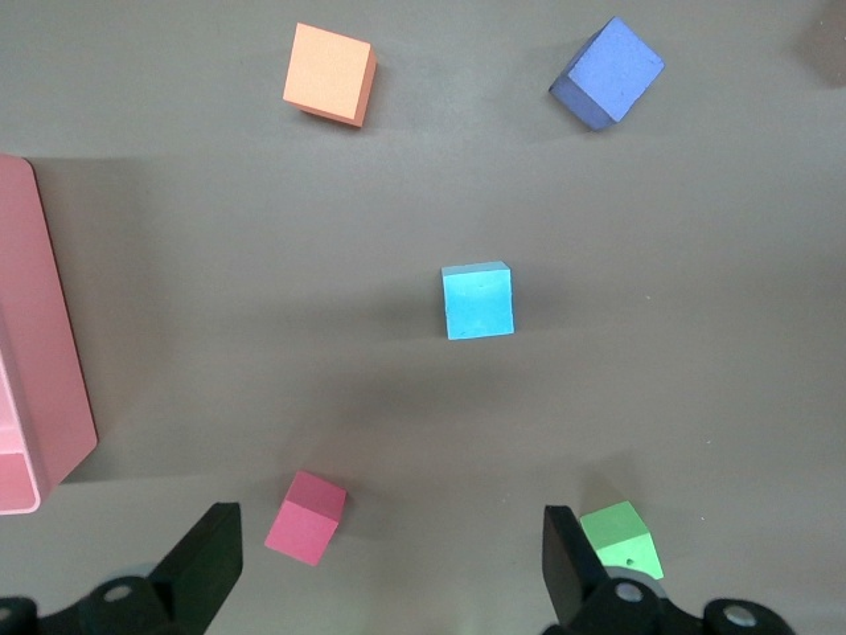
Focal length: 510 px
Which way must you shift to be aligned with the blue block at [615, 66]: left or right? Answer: Measured against the claw, the blue block at [615, 66] lies right.
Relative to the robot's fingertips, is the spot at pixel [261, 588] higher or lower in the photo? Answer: The spot at pixel [261, 588] is lower in the photo.
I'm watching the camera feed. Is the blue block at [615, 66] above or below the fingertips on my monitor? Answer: In the photo, the blue block at [615, 66] is above the fingertips.
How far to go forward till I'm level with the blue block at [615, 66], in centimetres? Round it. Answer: The fingertips would come level with the blue block at [615, 66] after a forward move of 27 centimetres.
